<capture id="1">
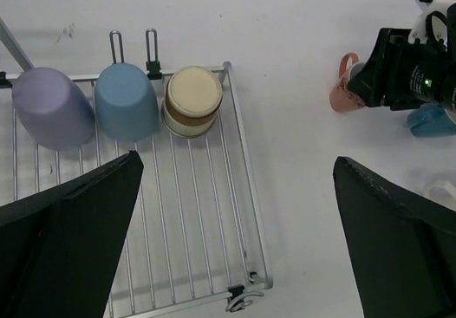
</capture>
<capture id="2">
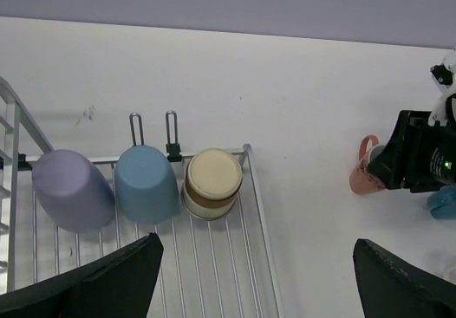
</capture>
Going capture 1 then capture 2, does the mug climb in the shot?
No.

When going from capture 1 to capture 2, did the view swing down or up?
Up.

